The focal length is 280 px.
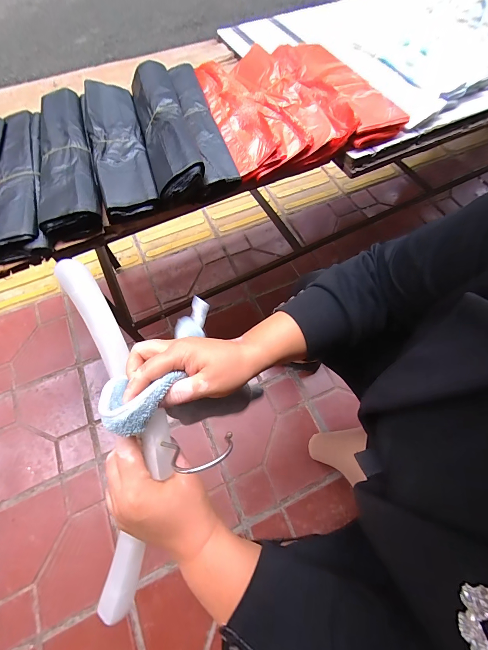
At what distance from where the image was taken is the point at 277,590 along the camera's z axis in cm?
25.4

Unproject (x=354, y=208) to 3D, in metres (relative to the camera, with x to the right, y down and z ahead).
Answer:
(0.497, -0.528, 1.255)

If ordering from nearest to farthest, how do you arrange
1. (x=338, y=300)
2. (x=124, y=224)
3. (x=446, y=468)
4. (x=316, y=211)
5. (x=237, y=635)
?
(x=446, y=468) < (x=237, y=635) < (x=338, y=300) < (x=124, y=224) < (x=316, y=211)

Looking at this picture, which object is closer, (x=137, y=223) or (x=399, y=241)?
(x=399, y=241)

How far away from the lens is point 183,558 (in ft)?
0.856

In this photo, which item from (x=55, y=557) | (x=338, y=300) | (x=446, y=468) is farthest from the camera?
(x=55, y=557)

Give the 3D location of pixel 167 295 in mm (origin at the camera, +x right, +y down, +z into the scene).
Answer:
(-276, -105, 1002)

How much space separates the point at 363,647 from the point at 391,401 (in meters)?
0.194

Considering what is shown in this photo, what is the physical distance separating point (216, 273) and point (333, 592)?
35.88 inches

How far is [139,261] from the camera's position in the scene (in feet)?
3.641

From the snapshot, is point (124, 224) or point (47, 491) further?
point (47, 491)

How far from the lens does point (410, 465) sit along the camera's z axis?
24.0cm

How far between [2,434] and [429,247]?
1.128 metres

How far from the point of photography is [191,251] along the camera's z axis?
108.4cm

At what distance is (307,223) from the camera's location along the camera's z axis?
122.1cm

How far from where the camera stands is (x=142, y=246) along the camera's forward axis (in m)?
1.112

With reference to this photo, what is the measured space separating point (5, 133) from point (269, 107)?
1.606ft

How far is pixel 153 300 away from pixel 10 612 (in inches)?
35.65

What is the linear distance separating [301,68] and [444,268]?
1.902 ft

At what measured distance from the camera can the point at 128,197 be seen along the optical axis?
1.397ft

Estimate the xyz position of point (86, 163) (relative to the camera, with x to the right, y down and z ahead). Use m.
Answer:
(-0.261, -0.268, 0.460)

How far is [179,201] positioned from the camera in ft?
1.438

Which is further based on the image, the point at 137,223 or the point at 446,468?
the point at 137,223
